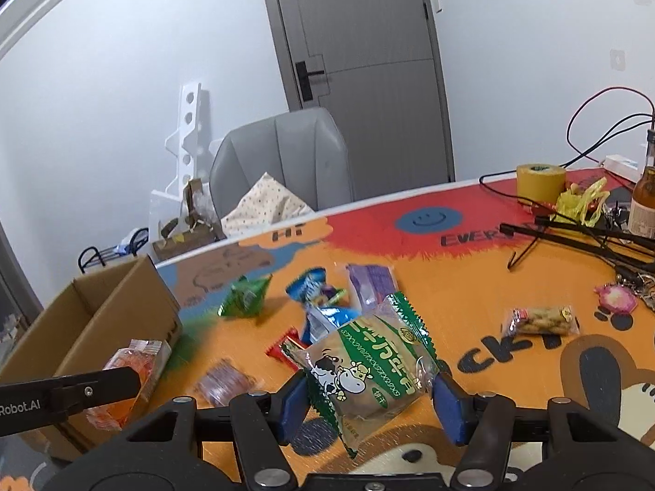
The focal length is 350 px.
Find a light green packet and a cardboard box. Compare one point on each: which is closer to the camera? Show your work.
Light green packet: pixel (370, 368), depth: about 13.5 cm
Cardboard box: pixel (123, 301), depth: about 25.7 cm
Depths: 13.5 < 25.7
Answer: light green packet
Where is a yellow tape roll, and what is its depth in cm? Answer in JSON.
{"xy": [538, 182], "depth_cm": 44.2}
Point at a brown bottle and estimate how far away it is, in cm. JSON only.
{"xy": [648, 205], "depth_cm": 31.5}
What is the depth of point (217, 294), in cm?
41.7
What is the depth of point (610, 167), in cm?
56.0
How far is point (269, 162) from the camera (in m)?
1.046
